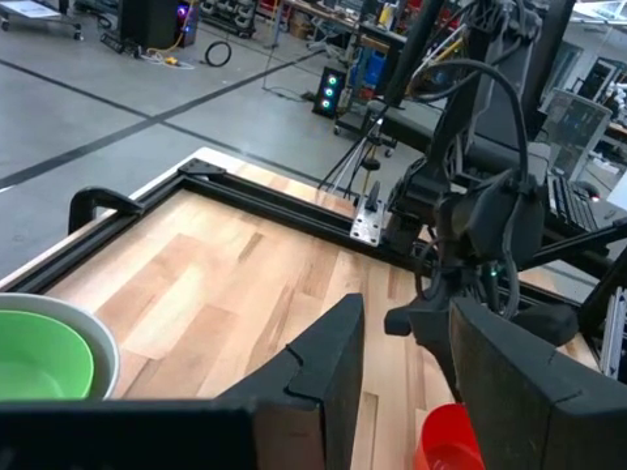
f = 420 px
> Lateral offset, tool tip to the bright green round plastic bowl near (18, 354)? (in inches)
11.1 left
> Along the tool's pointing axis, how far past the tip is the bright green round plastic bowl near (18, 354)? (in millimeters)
176
